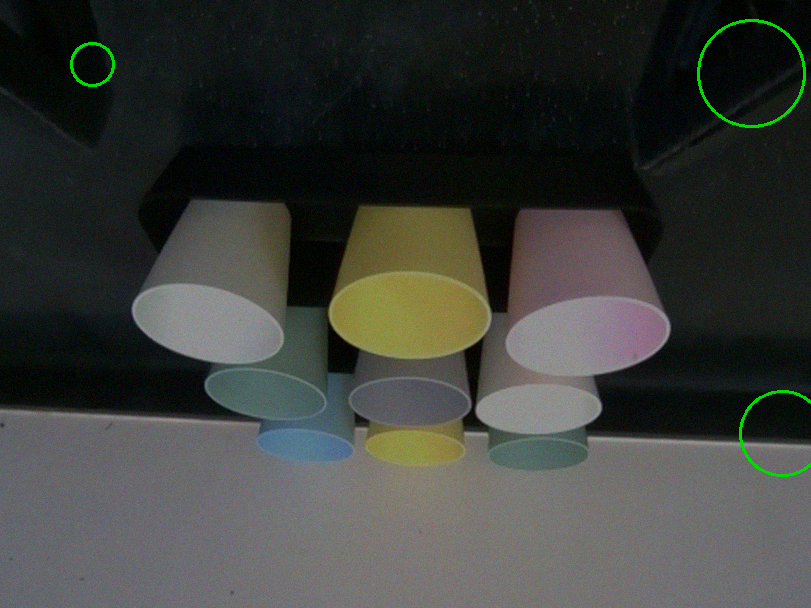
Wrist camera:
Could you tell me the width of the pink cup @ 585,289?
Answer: About 6.6 cm across.
